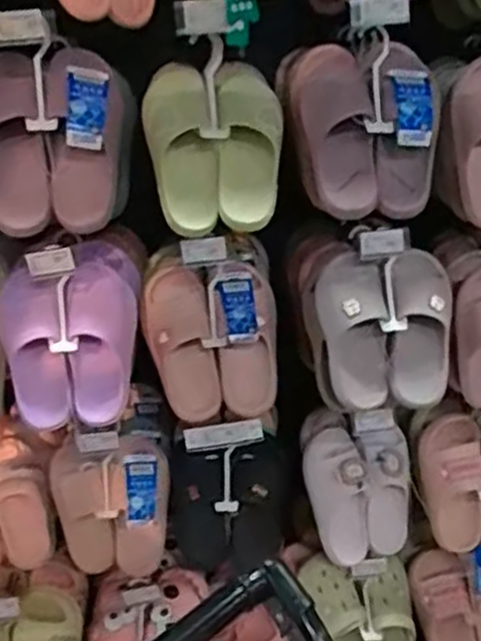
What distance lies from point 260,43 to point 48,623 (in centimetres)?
120.4

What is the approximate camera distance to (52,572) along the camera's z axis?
1.549m

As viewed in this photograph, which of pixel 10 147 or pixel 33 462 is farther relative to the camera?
pixel 33 462

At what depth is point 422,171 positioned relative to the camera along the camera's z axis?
44.25 inches

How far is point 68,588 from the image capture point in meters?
1.563

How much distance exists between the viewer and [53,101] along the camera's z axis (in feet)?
3.493

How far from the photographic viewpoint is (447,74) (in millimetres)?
1402

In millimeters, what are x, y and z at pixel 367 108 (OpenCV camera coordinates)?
(188, -313, 1082)

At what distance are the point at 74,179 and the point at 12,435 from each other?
2.243 ft

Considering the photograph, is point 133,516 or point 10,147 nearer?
point 10,147

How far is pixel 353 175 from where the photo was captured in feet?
3.675

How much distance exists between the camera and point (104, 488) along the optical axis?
1.405 metres

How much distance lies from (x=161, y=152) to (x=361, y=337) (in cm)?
42.2

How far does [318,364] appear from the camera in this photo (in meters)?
1.276

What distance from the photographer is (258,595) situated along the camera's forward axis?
573mm

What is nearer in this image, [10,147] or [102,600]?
[10,147]

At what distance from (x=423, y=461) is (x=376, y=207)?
0.582 metres

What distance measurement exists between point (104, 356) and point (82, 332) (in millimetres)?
92

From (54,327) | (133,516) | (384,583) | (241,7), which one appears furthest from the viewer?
(384,583)

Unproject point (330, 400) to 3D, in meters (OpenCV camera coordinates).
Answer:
(0.159, 0.141, 1.285)

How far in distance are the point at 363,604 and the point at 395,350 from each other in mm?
604

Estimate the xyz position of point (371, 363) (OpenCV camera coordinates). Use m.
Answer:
(0.217, 0.072, 1.210)

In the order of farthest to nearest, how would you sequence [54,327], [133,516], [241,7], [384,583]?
[384,583] > [133,516] > [54,327] > [241,7]
